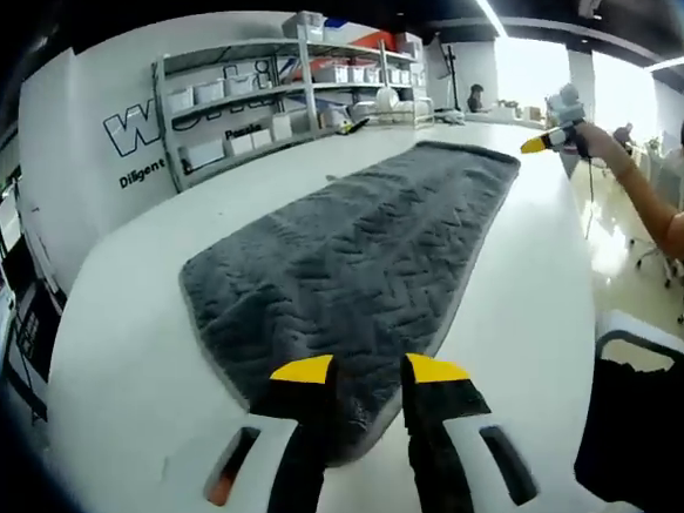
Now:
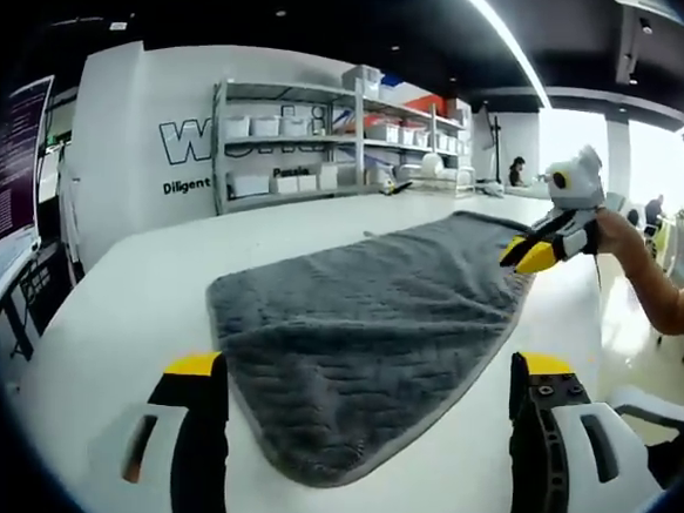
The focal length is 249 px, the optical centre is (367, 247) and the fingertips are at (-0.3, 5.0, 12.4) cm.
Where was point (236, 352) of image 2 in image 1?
[218, 339]
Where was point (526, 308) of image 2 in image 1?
[490, 234]
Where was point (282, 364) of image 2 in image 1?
[262, 340]
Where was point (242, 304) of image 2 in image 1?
[214, 283]
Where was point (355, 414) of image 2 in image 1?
[347, 382]
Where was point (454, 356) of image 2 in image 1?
[425, 294]
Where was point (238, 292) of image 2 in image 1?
[209, 271]
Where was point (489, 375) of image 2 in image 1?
[465, 308]
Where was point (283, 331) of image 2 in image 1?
[256, 302]
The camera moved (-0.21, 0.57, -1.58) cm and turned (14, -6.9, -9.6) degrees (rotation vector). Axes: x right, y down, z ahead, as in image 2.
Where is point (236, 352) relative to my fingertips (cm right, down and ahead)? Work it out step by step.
In image 1: (218, 339)
Lens distortion: too large to triangulate
Depth ≈ 17.7 cm
Right of the camera ≈ -11.1 cm
Down from the camera ≈ 8.9 cm
From the fingertips = (right, down, depth) - fingertips = (-11.1, 8.9, 17.7) - (-0.3, 5.0, 12.4) = (-10.8, 3.9, 5.3) cm
Would the fingertips close on that exact spot? no
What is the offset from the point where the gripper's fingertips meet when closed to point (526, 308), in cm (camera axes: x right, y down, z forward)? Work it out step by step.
In image 1: (490, 234)
Lens distortion: too large to triangulate
Depth ≈ 24.4 cm
Right of the camera ≈ 18.8 cm
Down from the camera ≈ 7.1 cm
From the fingertips = (right, down, depth) - fingertips = (18.8, 7.1, 24.4) - (-0.3, 5.0, 12.4) = (19.1, 2.1, 12.0) cm
Would the fingertips close on that exact spot? no
